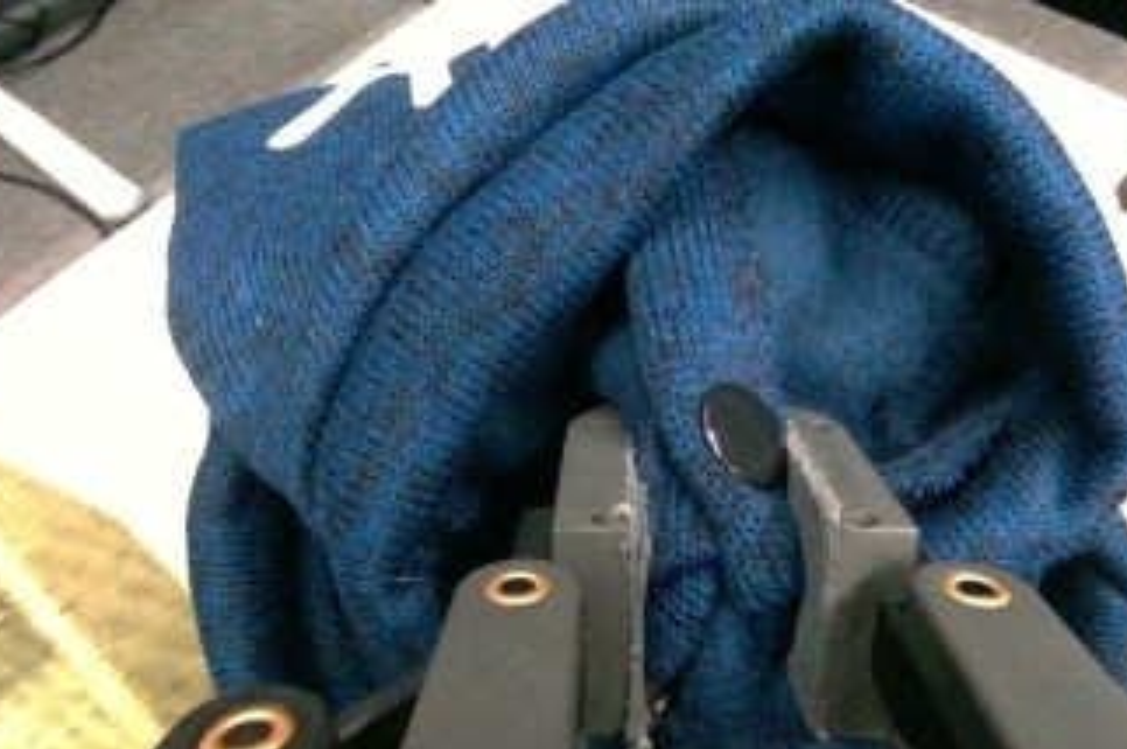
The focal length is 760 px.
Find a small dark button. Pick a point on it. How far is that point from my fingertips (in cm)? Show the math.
Where the fingertips would meet: at (702, 463), depth ~ 11.2 cm
Small dark button: at (740, 425), depth ~ 9.0 cm
Ahead = object depth - fingertip depth = 9.0 - 11.2 = -2.2 cm
Right of the fingertips ~ 0.2 cm
Down from the fingertips ~ -0.6 cm
Straight-line distance = sqrt(ahead**2 + right**2 + down**2) = sqrt((-2.2)**2 + 0.2**2 + (-0.6)**2) = 2.3 cm
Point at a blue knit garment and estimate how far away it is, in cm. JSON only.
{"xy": [712, 194], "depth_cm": 9.2}
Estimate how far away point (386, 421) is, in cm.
8.8
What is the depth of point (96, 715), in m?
0.29
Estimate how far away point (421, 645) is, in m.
0.09
